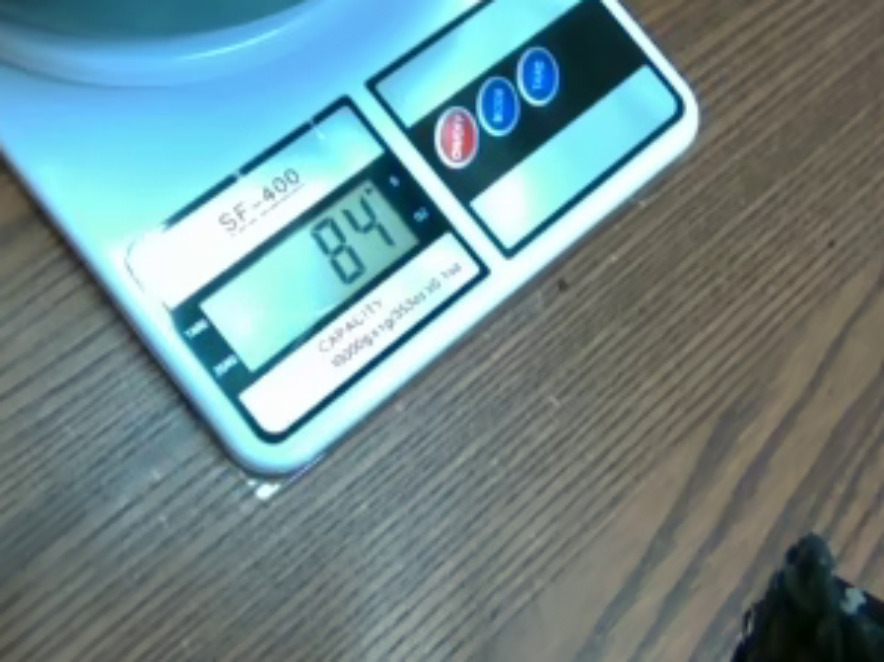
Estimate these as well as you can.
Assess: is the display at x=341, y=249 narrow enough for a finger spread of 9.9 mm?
no
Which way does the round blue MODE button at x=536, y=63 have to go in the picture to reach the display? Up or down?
down
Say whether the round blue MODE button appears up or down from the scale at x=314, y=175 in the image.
up
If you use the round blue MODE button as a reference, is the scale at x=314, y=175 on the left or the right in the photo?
left
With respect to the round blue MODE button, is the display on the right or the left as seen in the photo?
left
